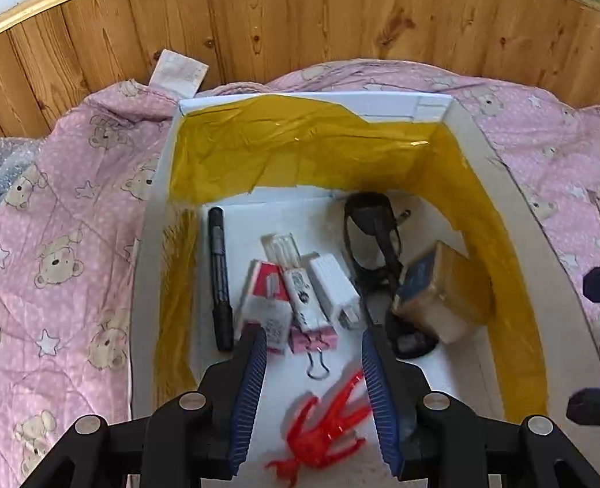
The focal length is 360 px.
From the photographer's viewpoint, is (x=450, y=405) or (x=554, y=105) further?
(x=554, y=105)

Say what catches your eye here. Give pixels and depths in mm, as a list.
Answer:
- black marker [218,275]: 279 mm
- white box [514,209]: 195 mm
- white charger [334,289]: 257 mm
- gold tin [442,293]: 208 mm
- pink binder clip [314,342]: 251 mm
- red-and-white pack [264,298]: 265 mm

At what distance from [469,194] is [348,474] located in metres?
0.22

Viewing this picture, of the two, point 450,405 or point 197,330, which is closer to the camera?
point 450,405

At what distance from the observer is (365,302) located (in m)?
0.27

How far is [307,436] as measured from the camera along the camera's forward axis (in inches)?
8.19

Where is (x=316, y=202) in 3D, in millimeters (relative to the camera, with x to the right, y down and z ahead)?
(16, -40, 337)

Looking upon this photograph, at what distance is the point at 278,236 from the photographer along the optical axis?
28.8 cm

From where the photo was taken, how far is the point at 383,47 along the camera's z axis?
1.316ft

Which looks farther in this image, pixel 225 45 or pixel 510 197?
pixel 225 45

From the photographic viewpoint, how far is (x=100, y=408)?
0.739 ft

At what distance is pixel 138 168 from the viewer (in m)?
0.37

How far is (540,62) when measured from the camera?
1.356ft

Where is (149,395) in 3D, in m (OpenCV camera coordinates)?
(-0.072, 0.072, 0.147)

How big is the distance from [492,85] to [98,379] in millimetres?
585

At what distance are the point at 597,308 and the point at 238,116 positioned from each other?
0.39 meters

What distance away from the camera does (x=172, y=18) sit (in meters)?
0.34

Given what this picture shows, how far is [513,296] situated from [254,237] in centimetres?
21.7
